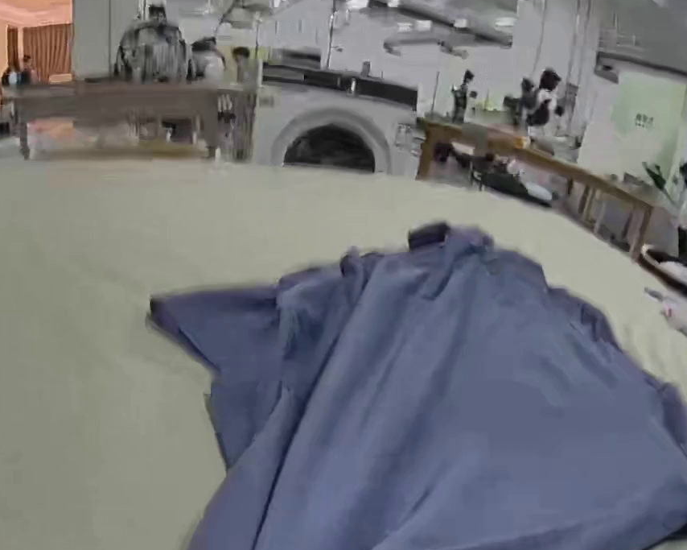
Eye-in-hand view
camera depth of pixel (54, 539) (meters): 0.16
depth reading for pixel (331, 92) (meters): 1.56
straight-line distance pixel (201, 131) to pixel (237, 92) (meters): 0.26
relative depth pixel (409, 100) wrt pixel (41, 515) (meters): 1.50
